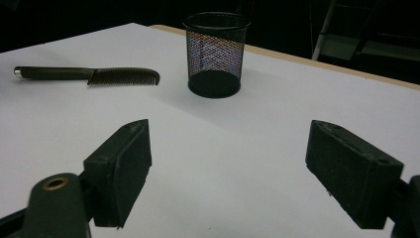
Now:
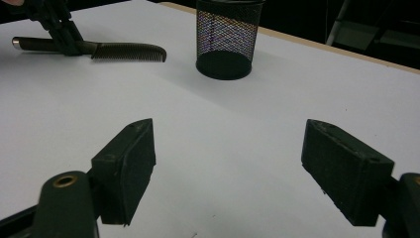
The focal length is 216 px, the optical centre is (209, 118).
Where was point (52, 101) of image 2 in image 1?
[51, 127]
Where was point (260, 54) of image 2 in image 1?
[248, 71]
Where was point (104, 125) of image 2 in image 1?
hidden
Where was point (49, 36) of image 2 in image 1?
[48, 64]
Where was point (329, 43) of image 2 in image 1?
[315, 55]
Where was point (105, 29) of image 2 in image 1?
[100, 54]
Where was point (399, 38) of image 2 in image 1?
[380, 48]
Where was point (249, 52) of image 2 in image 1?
[237, 70]
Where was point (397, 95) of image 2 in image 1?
[377, 105]
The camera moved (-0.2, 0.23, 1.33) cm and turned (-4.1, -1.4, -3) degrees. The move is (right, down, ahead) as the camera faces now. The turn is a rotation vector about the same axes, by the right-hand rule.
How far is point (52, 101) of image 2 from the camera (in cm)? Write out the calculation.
Match in image 1: (51, 127)
Lens distortion: small
With the camera's turn undone = (51, 127) rotated by (4.1, 1.4, 3) degrees = (59, 104)
Disparity in x = 59 - 52 = 7 px, too small to triangulate
Depth by eye ≈ 24.2 cm
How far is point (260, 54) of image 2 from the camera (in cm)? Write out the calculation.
Match in image 1: (248, 71)
Lens distortion: small
With the camera's turn undone = (248, 71) rotated by (4.1, 1.4, 3) degrees = (257, 57)
Disparity in x = 257 - 260 = -3 px, too small to triangulate
Depth by eye ≈ 36.0 cm
